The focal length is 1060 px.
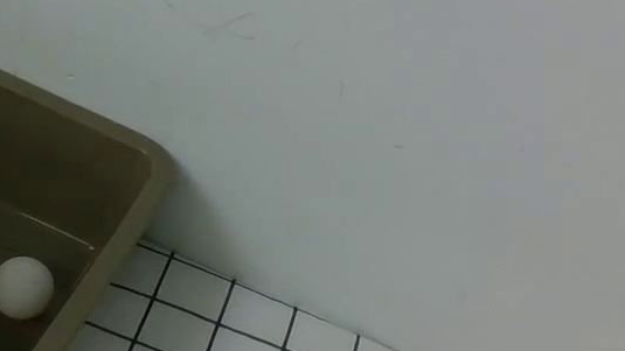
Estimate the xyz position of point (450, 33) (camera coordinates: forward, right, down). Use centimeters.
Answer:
(59.1, 7.4, -7.8)

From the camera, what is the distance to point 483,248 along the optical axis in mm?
677

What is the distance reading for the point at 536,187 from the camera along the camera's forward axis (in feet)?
2.091

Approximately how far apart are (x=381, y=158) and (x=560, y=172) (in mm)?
104

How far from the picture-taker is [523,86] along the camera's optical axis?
600mm

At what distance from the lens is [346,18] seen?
60.2 centimetres

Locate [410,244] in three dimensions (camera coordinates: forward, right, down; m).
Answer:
(0.692, 0.063, 0.045)

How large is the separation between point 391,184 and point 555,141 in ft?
0.341

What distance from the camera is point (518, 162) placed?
2.068 feet

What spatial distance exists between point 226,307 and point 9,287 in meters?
0.157

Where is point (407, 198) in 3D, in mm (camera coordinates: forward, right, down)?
(669, 59, 15)

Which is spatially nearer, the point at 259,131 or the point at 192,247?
the point at 259,131

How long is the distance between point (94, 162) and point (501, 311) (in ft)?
0.940

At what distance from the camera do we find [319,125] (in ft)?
2.143

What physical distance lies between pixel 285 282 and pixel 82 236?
0.147 m

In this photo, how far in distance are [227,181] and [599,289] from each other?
0.244 m

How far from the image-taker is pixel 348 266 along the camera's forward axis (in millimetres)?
718

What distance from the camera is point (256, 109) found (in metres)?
0.659

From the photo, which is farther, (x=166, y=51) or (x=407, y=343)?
(x=407, y=343)

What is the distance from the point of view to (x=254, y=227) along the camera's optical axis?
72.2 centimetres
